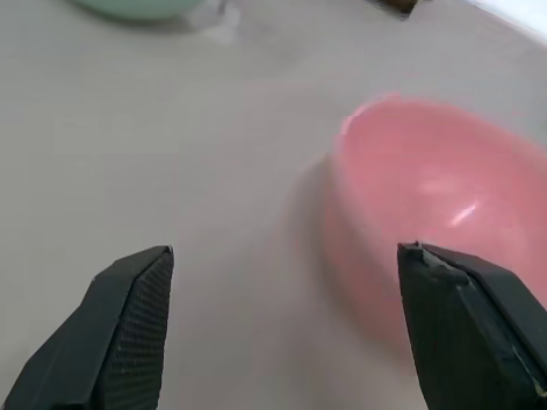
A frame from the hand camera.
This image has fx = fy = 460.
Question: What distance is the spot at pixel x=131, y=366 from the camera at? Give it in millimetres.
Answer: 69

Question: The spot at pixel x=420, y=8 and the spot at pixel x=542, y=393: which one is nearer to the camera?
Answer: spot at pixel x=542, y=393

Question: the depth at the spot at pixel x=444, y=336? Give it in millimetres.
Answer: 79

